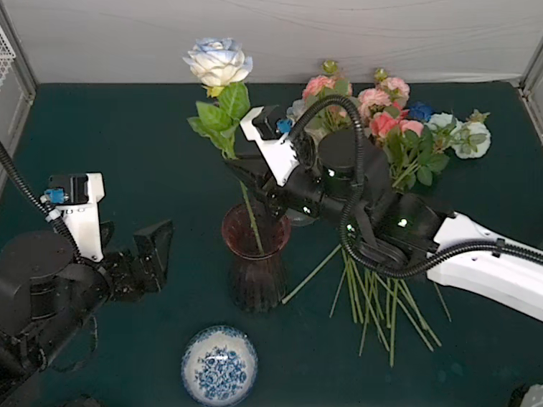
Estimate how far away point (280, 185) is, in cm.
62.8
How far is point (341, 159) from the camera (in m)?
0.544
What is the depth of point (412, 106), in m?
1.136
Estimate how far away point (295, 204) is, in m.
0.622
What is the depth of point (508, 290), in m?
0.493
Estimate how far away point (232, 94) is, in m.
0.635
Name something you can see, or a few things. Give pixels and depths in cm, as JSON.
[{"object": "blue white porcelain bowl", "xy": [219, 365], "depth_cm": 82.9}]
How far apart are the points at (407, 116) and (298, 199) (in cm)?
58.2
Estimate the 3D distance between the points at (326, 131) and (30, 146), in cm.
63.1
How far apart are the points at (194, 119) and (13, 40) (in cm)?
70.0
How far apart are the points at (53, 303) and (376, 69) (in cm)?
93.4
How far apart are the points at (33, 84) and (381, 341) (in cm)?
96.0
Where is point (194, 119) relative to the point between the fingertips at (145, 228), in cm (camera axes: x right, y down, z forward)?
5.8, -13.5, 2.3
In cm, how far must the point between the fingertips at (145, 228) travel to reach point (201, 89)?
18.4
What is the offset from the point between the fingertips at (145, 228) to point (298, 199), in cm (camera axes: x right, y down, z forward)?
18.7, -3.9, -2.6
